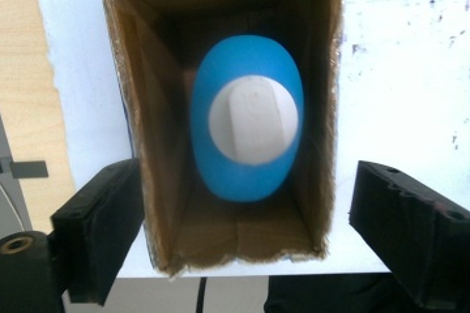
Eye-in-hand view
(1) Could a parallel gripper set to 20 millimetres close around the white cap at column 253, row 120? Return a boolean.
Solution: False
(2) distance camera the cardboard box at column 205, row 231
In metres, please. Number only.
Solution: 0.182
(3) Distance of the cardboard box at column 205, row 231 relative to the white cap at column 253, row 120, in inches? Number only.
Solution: 4.3
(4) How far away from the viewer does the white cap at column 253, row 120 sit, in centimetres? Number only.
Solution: 9.4
